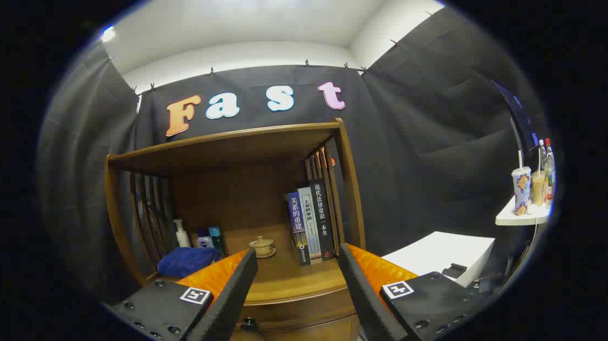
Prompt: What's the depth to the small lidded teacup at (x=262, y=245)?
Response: Roughly 52.7 cm.

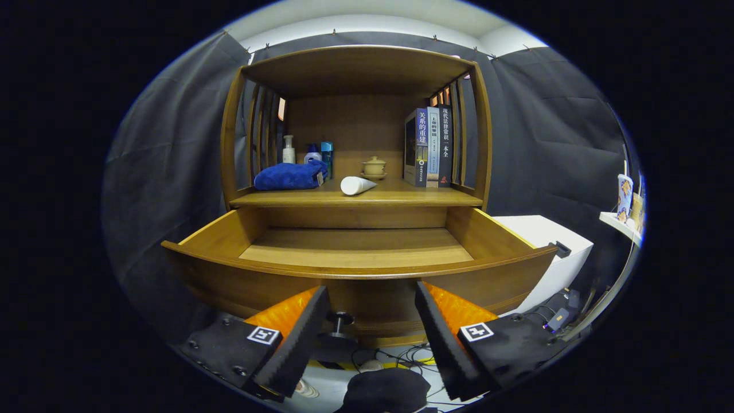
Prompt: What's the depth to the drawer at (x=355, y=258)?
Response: Roughly 36.7 cm.

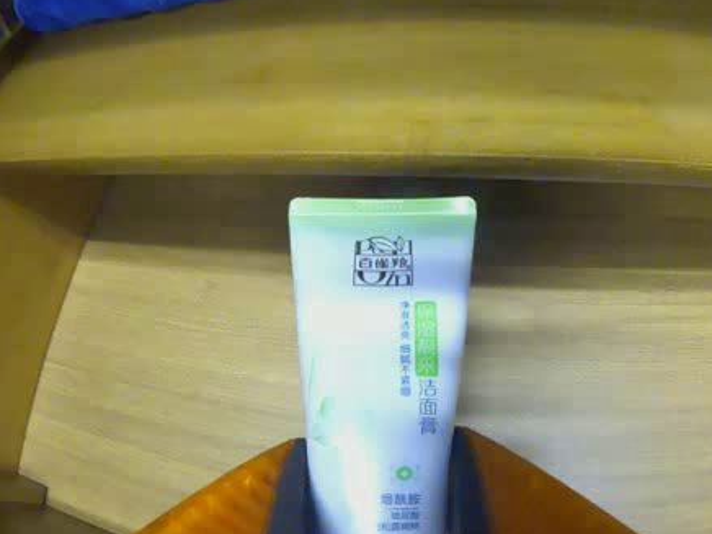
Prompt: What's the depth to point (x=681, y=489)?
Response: Roughly 21.2 cm.

